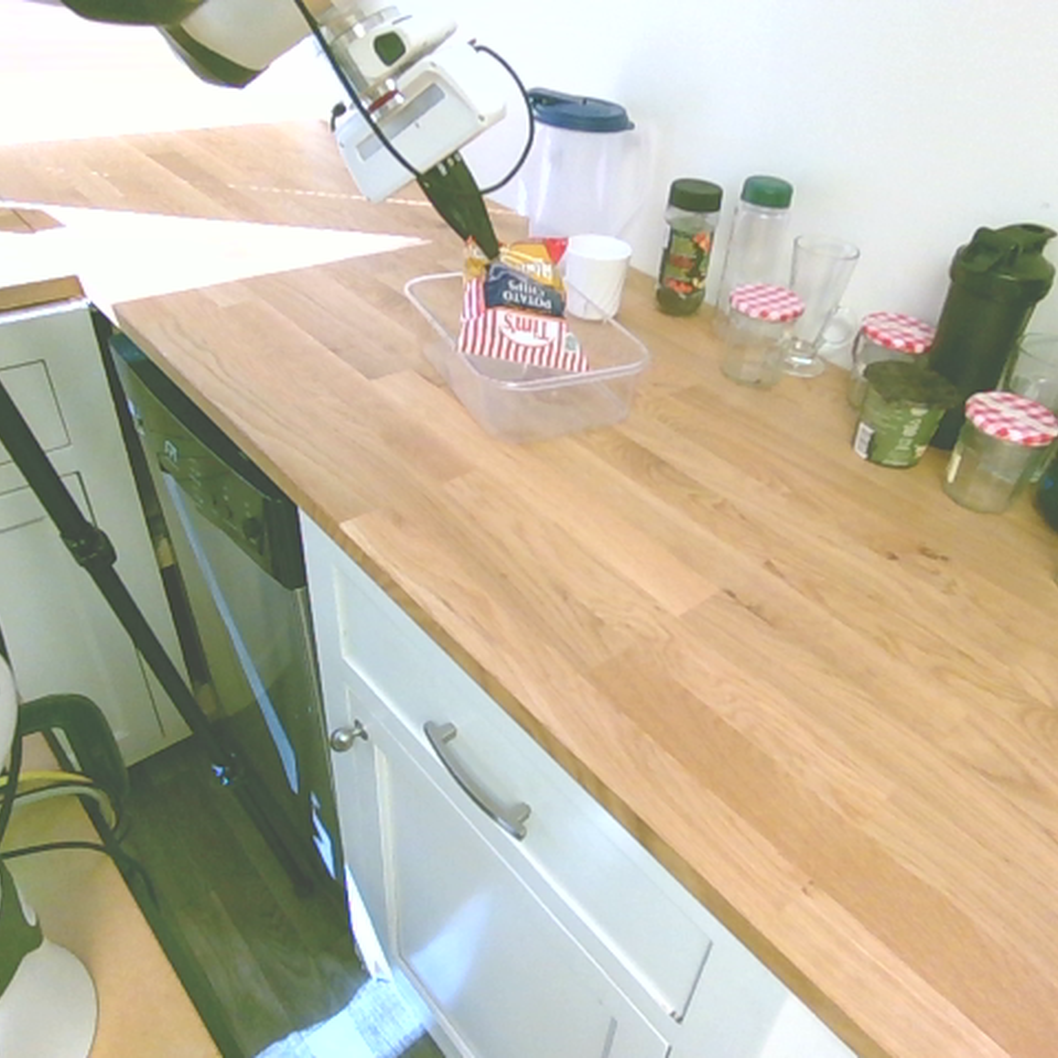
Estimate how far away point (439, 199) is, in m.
0.82
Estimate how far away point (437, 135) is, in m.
0.77
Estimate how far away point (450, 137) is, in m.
0.76
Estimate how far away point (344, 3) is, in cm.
66.9
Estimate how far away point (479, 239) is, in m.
0.83
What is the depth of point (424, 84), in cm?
74.2
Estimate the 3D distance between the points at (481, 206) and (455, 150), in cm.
5.4
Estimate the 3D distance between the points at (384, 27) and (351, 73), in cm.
5.0
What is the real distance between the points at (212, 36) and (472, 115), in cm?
20.4
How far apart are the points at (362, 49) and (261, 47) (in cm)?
9.1
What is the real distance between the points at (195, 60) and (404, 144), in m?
0.19
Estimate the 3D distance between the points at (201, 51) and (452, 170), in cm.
22.3
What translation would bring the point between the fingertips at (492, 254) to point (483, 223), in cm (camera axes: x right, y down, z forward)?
-0.6, -2.3, -2.1
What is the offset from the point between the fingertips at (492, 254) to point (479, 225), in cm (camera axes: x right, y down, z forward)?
-1.0, -1.9, -2.5
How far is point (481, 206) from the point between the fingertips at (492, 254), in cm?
4.6
